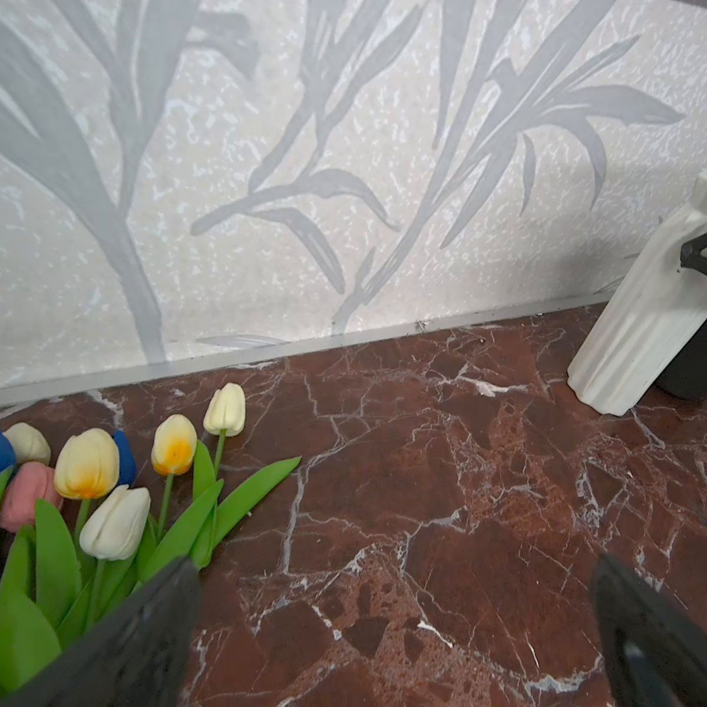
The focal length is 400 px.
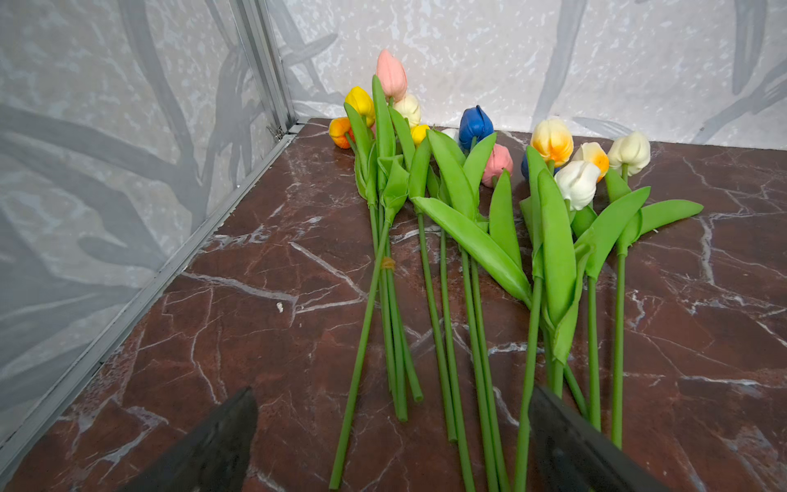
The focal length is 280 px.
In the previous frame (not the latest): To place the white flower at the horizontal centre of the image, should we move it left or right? Right.
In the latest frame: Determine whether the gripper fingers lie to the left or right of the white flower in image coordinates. Left.
